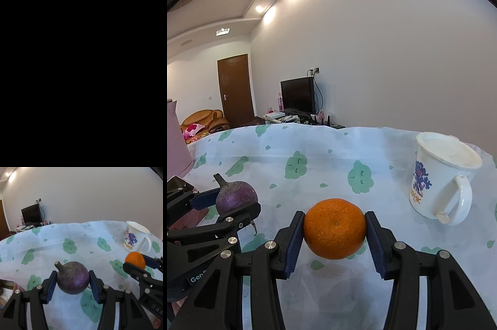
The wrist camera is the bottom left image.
What's the distance from my viewpoint to the bench at pixel [52, 244]?
Answer:
9.7 in
Is pixel [62, 268] farther from the camera than pixel [110, 291], or is it the other way around?
Answer:
pixel [62, 268]
Which is the closer of the two, pixel [14, 294] or the purple fruit at pixel [73, 277]?
Answer:
pixel [14, 294]
depth of pixel [123, 272]
Answer:
6.7 in
which one is more distant pixel [116, 301] or pixel [47, 198]
Answer:
pixel [47, 198]
